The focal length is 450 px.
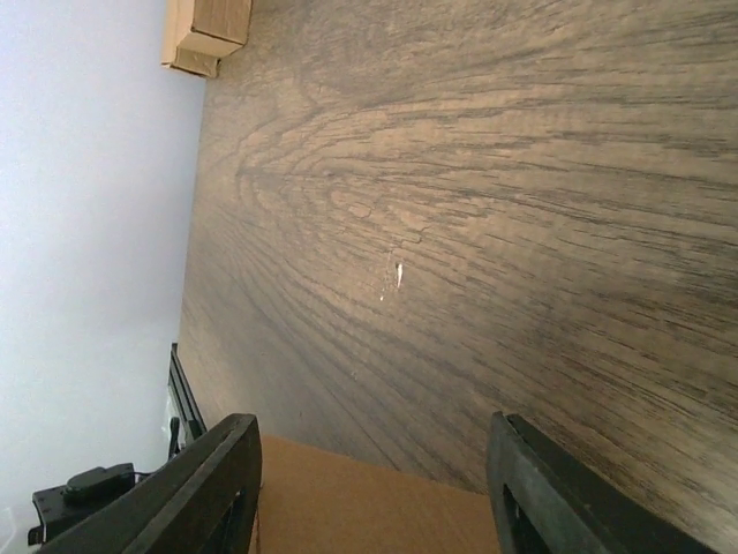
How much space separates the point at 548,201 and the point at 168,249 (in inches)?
25.45

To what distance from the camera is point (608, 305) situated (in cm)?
12.4

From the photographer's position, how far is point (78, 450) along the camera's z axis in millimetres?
697

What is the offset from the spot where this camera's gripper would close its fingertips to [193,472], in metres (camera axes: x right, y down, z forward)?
(-0.028, -0.005, -0.028)

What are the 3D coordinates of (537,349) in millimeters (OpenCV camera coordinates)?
(55, 23, 143)

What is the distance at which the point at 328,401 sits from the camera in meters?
0.261

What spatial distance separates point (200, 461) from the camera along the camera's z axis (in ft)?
0.233

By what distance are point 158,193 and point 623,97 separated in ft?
2.142

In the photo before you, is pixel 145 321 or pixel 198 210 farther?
pixel 145 321

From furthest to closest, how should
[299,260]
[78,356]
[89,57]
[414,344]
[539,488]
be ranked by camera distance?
1. [78,356]
2. [89,57]
3. [299,260]
4. [414,344]
5. [539,488]

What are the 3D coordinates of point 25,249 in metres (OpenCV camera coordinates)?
(-0.454, -0.036, 0.592)

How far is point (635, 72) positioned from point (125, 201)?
66.4cm

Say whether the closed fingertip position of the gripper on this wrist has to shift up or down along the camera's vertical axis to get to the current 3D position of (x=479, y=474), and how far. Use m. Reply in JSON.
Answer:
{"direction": "down", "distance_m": 0.037}

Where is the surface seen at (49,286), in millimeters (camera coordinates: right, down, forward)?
(-440, 14, 617)

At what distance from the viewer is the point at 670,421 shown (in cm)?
11.0

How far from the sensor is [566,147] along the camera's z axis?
0.451 feet

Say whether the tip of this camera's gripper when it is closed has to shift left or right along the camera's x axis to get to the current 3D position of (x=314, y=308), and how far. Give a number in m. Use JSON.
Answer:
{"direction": "left", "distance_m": 0.035}

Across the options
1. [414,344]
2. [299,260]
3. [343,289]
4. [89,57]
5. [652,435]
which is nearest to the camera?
[652,435]

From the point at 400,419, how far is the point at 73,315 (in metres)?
0.620

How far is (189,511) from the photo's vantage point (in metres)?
0.063

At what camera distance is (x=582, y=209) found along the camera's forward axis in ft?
0.433

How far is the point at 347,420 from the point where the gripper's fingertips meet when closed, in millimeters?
153

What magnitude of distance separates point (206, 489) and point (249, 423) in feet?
0.063

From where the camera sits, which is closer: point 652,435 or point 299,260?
point 652,435

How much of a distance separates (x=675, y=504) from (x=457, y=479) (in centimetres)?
7.8

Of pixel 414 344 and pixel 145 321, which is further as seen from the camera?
pixel 145 321

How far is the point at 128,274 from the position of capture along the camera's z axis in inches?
26.05
